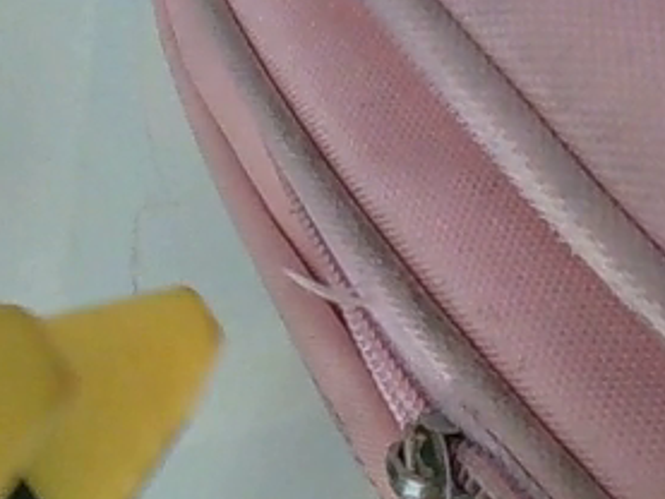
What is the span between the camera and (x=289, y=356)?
0.327 m

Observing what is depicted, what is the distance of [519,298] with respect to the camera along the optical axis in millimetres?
97

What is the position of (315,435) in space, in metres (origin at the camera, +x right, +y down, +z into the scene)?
(-0.005, 0.064, 0.319)

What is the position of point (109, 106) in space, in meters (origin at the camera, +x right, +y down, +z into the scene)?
(-0.093, -0.059, 0.409)

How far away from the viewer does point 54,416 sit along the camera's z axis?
0.125 m

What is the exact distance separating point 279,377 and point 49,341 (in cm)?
20.7

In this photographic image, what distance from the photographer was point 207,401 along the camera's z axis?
1.195 feet

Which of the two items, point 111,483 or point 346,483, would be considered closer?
point 111,483

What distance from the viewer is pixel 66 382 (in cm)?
12.7

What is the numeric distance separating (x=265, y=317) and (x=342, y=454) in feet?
0.191

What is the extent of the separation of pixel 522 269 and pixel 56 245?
1.253 feet

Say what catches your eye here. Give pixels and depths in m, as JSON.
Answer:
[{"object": "metal slider", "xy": [430, 473], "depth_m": 0.098}]

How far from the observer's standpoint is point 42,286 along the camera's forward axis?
0.462 metres

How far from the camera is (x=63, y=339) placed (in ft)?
0.694

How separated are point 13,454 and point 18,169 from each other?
37.7 centimetres

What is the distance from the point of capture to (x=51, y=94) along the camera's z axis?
1.463ft
